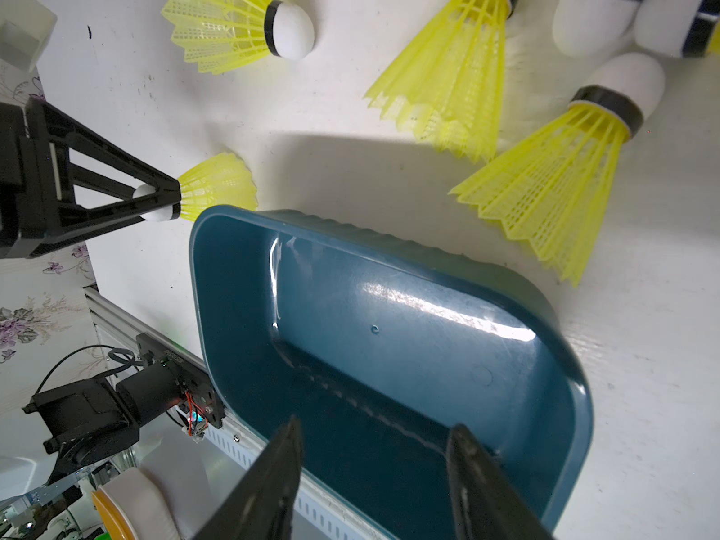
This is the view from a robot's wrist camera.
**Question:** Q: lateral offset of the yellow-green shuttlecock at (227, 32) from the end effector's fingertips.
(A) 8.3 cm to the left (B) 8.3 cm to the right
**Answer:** A

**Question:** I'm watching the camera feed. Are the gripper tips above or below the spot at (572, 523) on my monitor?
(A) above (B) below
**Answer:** A

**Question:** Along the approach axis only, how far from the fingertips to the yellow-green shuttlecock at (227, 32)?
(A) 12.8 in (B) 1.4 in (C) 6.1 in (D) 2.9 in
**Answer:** C

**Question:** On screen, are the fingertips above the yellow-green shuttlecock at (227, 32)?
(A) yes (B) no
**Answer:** B

